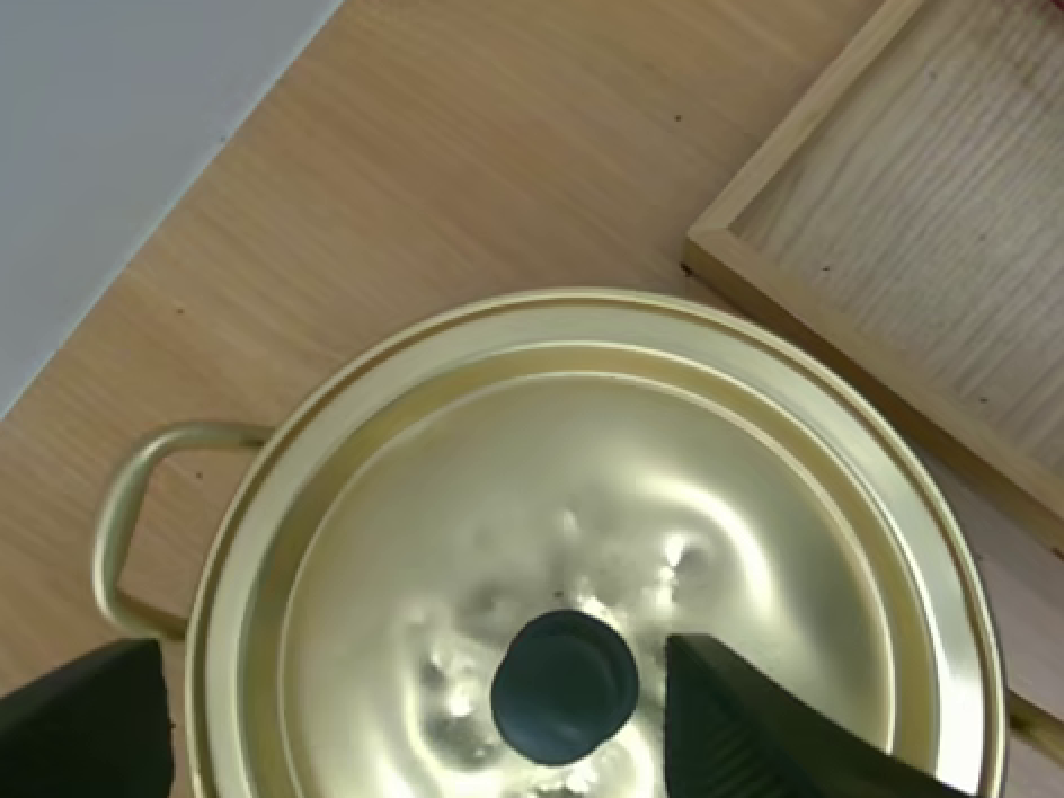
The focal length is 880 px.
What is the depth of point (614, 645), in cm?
16.7
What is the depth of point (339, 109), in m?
0.291
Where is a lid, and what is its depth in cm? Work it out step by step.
Pixel: (717, 528)
Opposite edges: (188, 643), (997, 643)
Size in pixels = 997 - 188 = 809 px
Physical size ≈ 17.1 cm
Depth = focal length × physical size / size in pixels = 880 × 17.1 / 809 = 18.6 cm
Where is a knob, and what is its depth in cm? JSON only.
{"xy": [564, 686], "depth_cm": 15.9}
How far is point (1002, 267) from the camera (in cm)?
24.0
